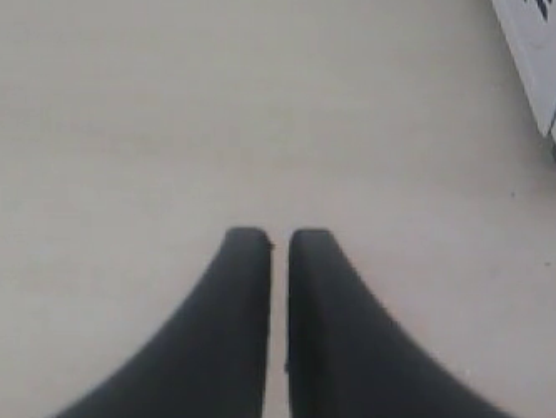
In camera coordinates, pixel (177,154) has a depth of 417 millimetres.
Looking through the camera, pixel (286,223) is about 385 millimetres away.
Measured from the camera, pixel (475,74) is 487 millimetres away.
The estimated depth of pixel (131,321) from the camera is 339 millimetres.
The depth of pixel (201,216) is 385 millimetres.
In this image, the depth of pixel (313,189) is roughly 403 millimetres.
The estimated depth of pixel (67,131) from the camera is 426 millimetres.
